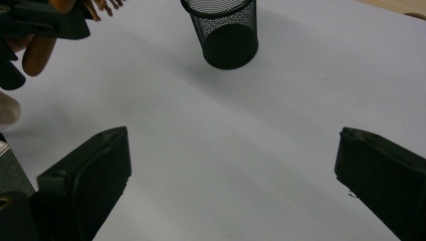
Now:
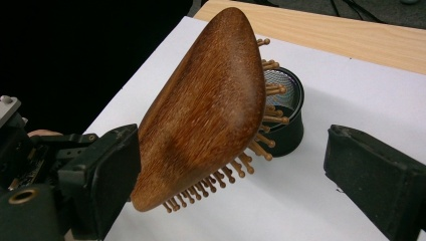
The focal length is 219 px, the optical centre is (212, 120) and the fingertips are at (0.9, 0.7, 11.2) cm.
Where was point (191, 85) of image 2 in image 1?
out of view
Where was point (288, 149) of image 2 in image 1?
[239, 61]
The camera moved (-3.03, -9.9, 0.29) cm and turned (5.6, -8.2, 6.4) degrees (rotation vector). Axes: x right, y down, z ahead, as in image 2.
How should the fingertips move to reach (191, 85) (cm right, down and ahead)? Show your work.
Same point in image 1: out of view, so can't triangulate
Depth ≈ 11.0 cm
Right of the camera = (x - centre x) × depth / focal length = (191 - 212) × 11.0 / 219 = -1.1 cm
Down from the camera = (y - centre y) × depth / focal length = (85 - 120) × 11.0 / 219 = -1.8 cm
From the fingertips = (right, down, depth) - fingertips = (-1.1, -1.8, 11.0) - (0.9, 0.7, 11.2) = (-2.0, -2.5, -0.2) cm
Between the fingers? no
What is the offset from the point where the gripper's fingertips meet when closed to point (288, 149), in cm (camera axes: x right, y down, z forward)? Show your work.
Same point in image 1: (239, 61)
Lens distortion: small
Corrected for the turn = (239, 61) rotated by (-5.6, 8.2, -6.4) degrees = (265, 78)
Shift in y = 78 - 149 = -71 px
Pixels from centre = 78 - 120 = -42 px
Depth = (focal length × move down - pixels from centre × move ahead) / shift = (219 × (-9.9) - (-42) × 0.29) / (-71) = (-2168.1 - (-12.18)) / (-71) = -2155.92 / (-71) = 30.4 cm
Right of the camera = (x - centre x) × depth / focal length = (288 - 212) × 30.4 / 219 = 10.5 cm
Down from the camera = (y - centre y) × depth / focal length = (149 - 120) × 30.4 / 219 = 4.0 cm
From the fingertips = (right, down, depth) - fingertips = (10.5, 4.0, 30.4) - (0.9, 0.7, 11.2) = (9.6, 3.3, 19.2) cm
Between the fingers? no
